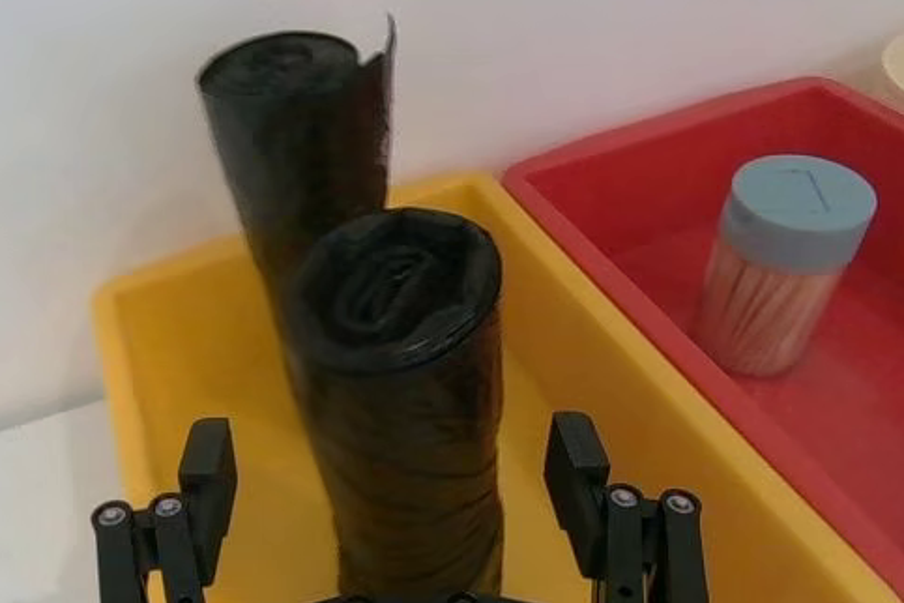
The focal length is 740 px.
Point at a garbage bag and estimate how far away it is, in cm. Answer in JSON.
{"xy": [403, 396], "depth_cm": 13.4}
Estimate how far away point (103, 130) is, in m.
0.261
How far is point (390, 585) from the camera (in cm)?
19.2
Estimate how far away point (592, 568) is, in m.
0.130
